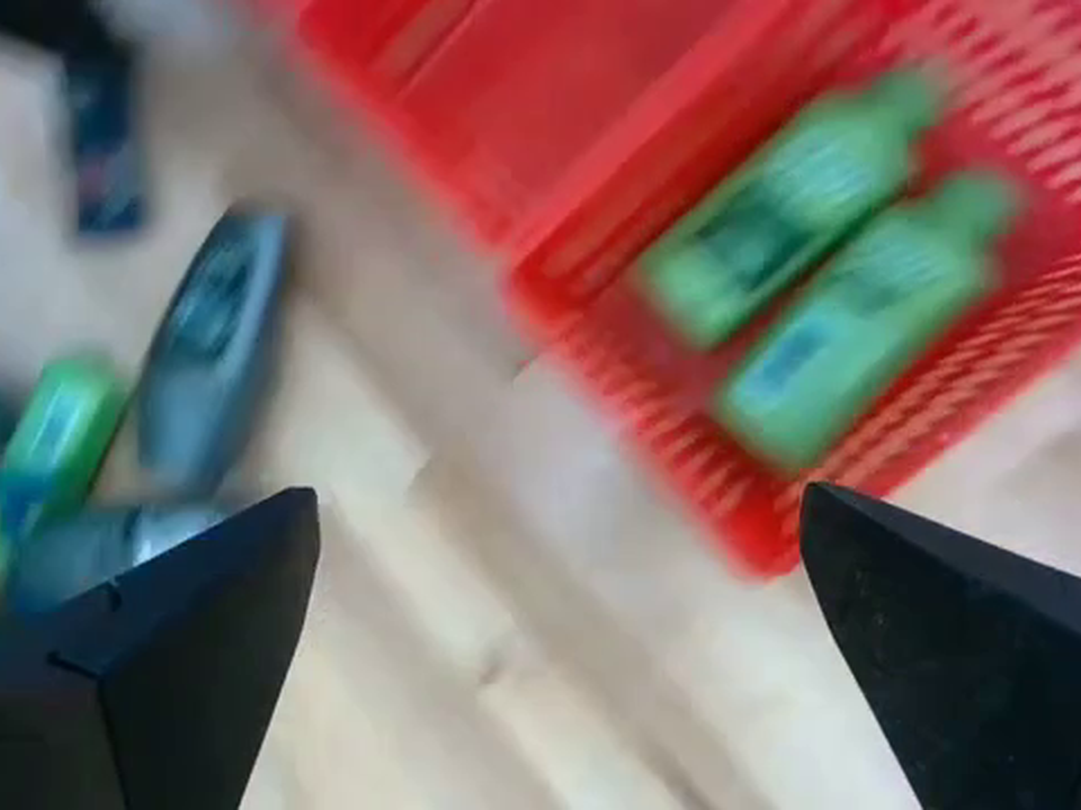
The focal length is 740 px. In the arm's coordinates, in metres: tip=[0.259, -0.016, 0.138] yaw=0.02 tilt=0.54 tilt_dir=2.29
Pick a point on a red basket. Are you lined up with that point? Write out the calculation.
Red basket: at (1079, 113)
Going straight down, the gripper lands at: (672, 489)
Gap right in the picture ≈ 0.102 m
Gap up in the picture ≈ 0.100 m
Picture right, in the arm's axes = (cos(yaw), sin(yaw)) = (cos(0.02), sin(0.02)) = (1.000, 0.020)
Picture up, in the arm's axes = (-sin(yaw), cos(yaw)) = (-0.020, 1.000)
Move = gap right × picture right + gap up × picture up = 0.102 × (1.000, 0.020) + 0.100 × (-0.020, 1.000) = (0.100, 0.102) m
New position = tip + move = (0.259, -0.016) + (0.100, 0.102) = (0.359, 0.086) m
Distance to move = √(0.100² + 0.102²) = 0.143 m
Lined up (within 0.02 m)? 0.143 ≥ 0.02, so no
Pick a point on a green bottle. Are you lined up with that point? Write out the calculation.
Green bottle: at (834, 167)
Going straight down, the gripper lands at: (672, 489)
Gap right in the picture ≈ 0.042 m
Gap up in the picture ≈ 0.091 m
Picture right, in the arm's axes = (cos(yaw), sin(yaw)) = (cos(0.02), sin(0.02)) = (1.000, 0.020)
Picture up, in the arm's axes = (-sin(yaw), cos(yaw)) = (-0.020, 1.000)
Move = gap right × picture right + gap up × picture up = 0.042 × (1.000, 0.020) + 0.091 × (-0.020, 1.000) = (0.040, 0.092) m
New position = tip + move = (0.259, -0.016) + (0.040, 0.092) = (0.299, 0.076) m
Distance to move = √(0.040² + 0.092²) = 0.100 m
Lined up (within 0.02 m)? 0.100 ≥ 0.02, so no
